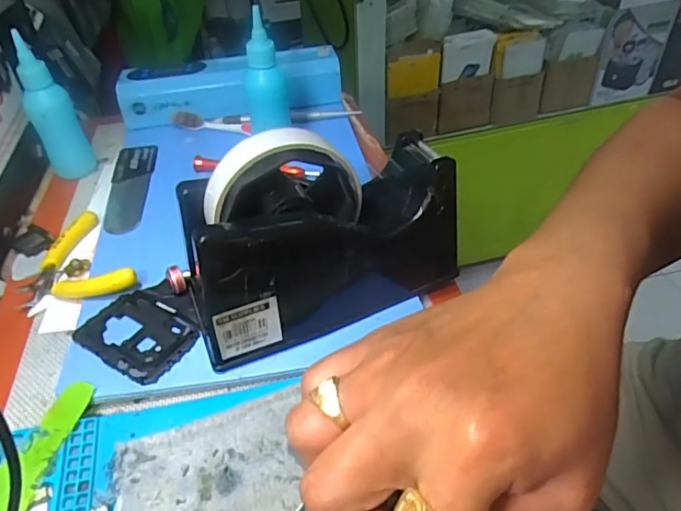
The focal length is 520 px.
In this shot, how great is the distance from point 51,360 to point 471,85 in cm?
98.0

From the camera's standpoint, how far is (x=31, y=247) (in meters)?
0.361

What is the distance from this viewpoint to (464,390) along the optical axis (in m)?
0.182

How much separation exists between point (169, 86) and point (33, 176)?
0.479 ft

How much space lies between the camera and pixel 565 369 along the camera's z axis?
0.191 metres

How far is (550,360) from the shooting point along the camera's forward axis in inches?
7.51

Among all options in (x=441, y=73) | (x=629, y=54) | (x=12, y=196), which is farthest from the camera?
(x=629, y=54)

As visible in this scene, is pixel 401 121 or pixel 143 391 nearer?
pixel 143 391

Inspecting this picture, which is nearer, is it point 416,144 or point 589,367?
point 589,367

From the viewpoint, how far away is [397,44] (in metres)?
0.986

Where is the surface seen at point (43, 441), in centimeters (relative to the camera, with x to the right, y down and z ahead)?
(-14.5, 9.0, 25.2)

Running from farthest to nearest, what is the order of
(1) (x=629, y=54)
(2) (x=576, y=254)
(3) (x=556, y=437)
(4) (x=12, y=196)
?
(1) (x=629, y=54), (4) (x=12, y=196), (2) (x=576, y=254), (3) (x=556, y=437)

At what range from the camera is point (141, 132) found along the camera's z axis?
0.480m

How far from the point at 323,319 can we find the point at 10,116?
0.992ft

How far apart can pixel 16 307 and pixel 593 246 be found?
0.339 metres

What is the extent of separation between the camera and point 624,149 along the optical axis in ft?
1.082

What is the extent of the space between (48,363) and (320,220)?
0.184 m

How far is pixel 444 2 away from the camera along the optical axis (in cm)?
101.8

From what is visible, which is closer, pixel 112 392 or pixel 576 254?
pixel 576 254

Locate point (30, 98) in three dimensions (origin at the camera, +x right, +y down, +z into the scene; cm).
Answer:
(-24.1, -12.2, 39.0)

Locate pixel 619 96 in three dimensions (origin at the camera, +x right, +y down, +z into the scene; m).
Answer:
(0.642, -0.366, 1.212)

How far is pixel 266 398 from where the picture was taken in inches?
10.71

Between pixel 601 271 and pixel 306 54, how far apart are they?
37.4 cm
